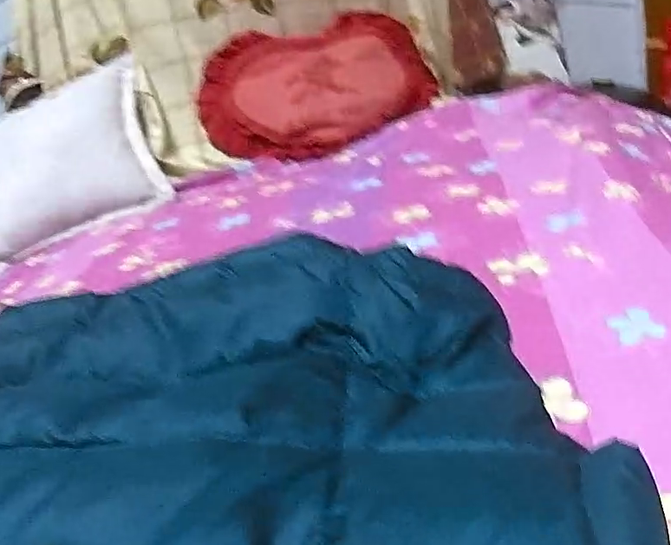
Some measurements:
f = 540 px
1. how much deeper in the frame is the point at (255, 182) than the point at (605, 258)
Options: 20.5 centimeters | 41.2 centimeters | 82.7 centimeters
41.2 centimeters
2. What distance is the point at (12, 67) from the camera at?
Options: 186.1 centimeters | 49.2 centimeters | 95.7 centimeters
95.7 centimeters
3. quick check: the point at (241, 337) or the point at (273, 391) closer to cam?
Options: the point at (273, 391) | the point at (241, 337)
the point at (273, 391)
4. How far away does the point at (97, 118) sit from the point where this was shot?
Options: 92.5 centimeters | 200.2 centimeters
92.5 centimeters
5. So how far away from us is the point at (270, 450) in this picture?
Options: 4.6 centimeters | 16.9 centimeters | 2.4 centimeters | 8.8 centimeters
16.9 centimeters
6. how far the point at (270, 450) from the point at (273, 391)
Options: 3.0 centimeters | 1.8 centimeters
3.0 centimeters
